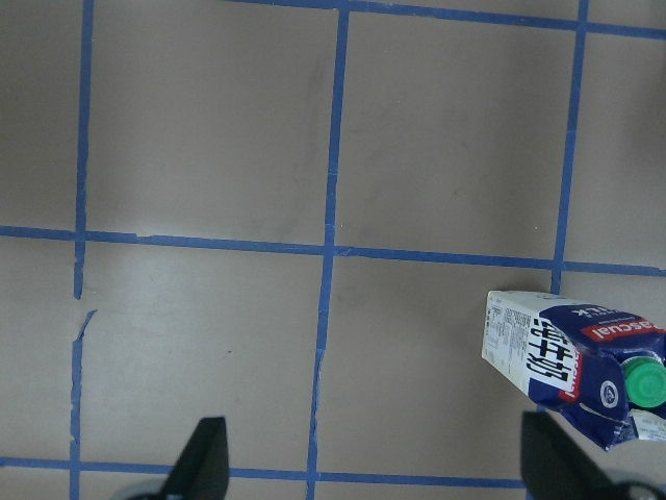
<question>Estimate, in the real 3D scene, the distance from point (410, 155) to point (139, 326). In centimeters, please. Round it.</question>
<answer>32 centimeters.</answer>
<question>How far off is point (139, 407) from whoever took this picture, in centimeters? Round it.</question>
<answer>50 centimeters.</answer>
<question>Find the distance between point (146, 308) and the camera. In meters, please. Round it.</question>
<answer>0.49 meters.</answer>
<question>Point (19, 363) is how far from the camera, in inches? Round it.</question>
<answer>19 inches.</answer>
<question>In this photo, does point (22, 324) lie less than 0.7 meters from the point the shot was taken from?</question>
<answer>Yes.</answer>
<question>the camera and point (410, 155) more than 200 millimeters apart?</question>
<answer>Yes.</answer>
